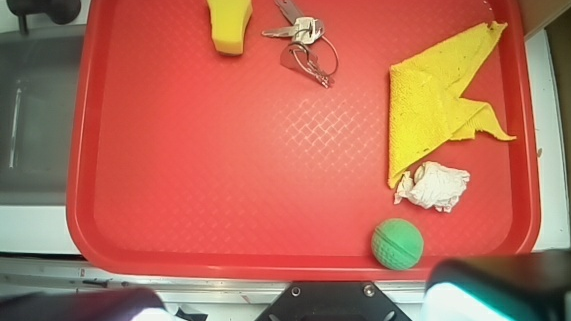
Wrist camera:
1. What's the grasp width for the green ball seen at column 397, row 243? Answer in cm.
My estimate is 3.8 cm.
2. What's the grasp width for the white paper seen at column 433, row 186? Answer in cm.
My estimate is 5.0 cm.
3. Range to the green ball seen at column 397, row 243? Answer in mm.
Roughly 244 mm.
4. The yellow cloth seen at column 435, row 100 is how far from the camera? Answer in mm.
The yellow cloth seen at column 435, row 100 sits about 265 mm away.
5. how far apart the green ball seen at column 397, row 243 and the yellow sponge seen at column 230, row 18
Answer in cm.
Looks like 22.6 cm.
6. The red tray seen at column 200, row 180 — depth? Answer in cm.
28.7 cm from the camera.
